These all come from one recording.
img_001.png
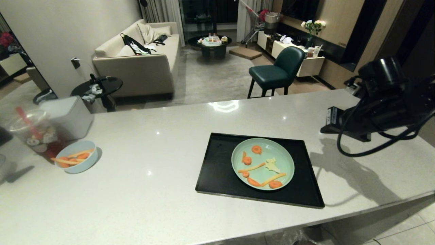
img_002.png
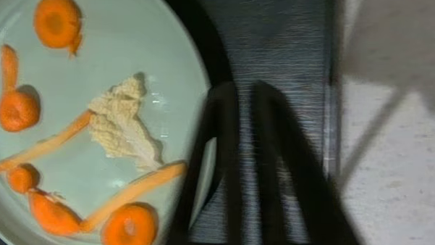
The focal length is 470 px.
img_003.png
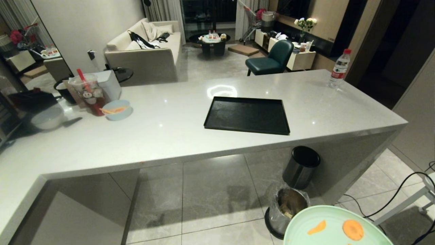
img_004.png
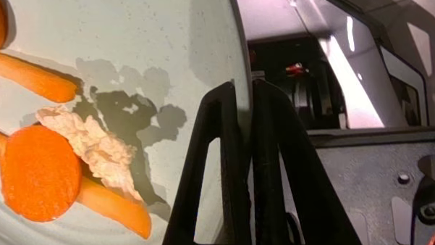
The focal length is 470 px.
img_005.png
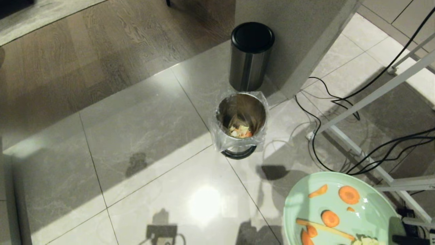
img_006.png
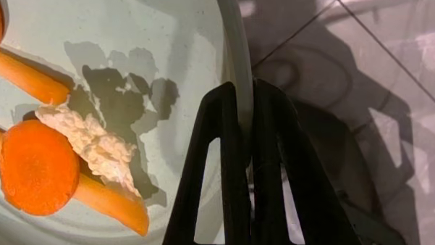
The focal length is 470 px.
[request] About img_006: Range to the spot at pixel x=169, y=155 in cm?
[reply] 15.9 cm
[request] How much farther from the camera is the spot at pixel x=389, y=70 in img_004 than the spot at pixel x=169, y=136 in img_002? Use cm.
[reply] 52.5 cm
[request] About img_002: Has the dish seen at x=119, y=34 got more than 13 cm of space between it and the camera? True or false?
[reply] True
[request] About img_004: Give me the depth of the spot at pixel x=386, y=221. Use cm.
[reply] 31.6 cm
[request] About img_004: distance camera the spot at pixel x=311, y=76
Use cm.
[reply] 90.9 cm
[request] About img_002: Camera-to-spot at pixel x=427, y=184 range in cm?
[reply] 23.8 cm
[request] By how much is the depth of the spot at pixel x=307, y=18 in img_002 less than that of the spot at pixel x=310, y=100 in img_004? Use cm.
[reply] 66.0 cm
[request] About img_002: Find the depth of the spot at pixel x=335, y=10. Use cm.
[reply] 24.1 cm
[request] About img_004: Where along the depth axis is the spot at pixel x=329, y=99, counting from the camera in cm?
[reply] 91.1 cm
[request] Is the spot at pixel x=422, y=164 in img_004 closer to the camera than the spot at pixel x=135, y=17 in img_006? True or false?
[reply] False
